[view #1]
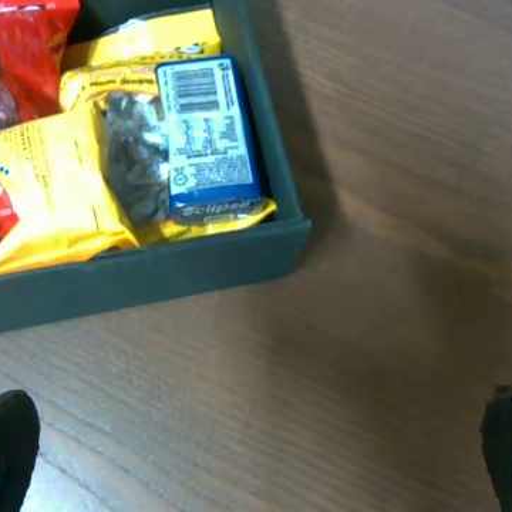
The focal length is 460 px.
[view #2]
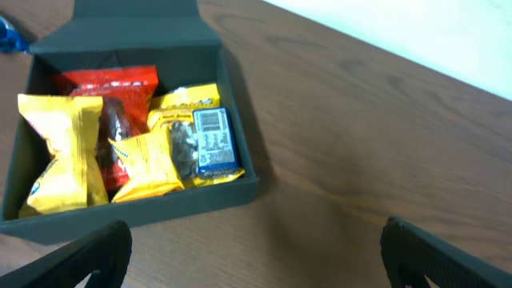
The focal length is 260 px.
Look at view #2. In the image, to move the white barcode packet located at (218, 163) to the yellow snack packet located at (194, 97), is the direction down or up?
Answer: Up
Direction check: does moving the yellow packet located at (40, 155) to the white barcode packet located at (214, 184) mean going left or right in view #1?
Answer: Right
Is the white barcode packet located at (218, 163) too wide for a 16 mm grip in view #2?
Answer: Yes
